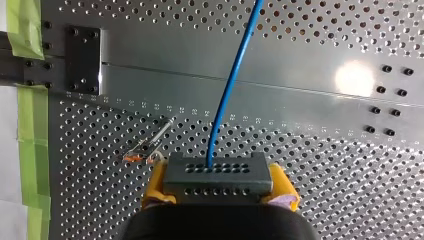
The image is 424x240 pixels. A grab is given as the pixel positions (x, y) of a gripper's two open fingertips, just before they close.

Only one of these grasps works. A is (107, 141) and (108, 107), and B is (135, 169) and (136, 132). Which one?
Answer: B

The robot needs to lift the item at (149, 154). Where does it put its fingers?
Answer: [[139, 169], [146, 134]]

